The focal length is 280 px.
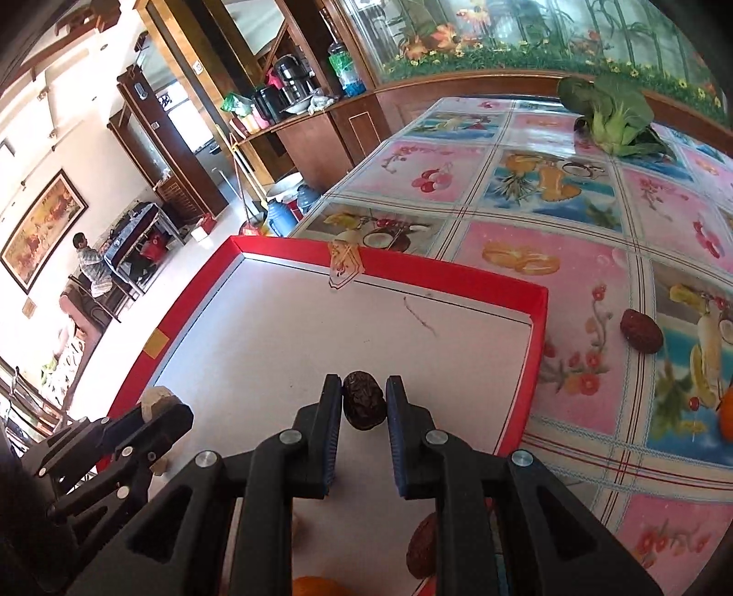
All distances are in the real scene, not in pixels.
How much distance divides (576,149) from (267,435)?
39.4 centimetres

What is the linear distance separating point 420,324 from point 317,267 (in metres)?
0.090

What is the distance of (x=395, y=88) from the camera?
0.963m

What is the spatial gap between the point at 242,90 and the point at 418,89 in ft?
4.086

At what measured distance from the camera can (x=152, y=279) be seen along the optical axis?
9.075 feet

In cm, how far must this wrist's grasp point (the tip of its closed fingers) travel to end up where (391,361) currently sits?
2.2

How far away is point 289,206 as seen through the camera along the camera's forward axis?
1.542 meters

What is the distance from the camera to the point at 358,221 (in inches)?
9.48

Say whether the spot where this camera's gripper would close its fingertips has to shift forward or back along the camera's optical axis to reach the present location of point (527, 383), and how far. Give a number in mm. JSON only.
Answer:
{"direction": "back", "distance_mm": 32}

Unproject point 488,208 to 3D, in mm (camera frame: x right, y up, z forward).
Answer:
(99, 81, 199)

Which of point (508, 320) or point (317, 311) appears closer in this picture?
point (508, 320)

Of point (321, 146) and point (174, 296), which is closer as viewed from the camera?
point (321, 146)

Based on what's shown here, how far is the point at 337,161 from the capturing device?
1.305m

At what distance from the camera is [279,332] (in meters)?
0.182

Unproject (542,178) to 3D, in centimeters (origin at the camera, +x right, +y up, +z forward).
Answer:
(16.3, 12.0, 20.0)

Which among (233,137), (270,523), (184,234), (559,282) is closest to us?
(270,523)

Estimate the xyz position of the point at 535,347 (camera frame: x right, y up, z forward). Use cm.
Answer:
(7.4, -1.6, 10.4)

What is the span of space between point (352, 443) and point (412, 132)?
384mm

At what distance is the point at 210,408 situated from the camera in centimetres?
16.2

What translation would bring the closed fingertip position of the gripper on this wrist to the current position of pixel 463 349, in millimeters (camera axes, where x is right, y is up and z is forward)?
(49, 17, 5)

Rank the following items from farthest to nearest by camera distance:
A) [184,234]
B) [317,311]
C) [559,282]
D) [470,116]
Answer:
[184,234], [470,116], [317,311], [559,282]

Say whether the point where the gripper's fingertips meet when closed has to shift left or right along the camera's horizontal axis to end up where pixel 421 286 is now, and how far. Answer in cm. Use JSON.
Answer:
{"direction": "right", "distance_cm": 3.2}

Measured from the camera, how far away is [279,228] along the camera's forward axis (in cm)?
153.9

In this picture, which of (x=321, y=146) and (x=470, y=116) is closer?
(x=470, y=116)

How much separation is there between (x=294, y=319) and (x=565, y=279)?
0.574 ft

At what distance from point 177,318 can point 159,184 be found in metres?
4.417

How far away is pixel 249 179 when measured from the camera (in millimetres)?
1764
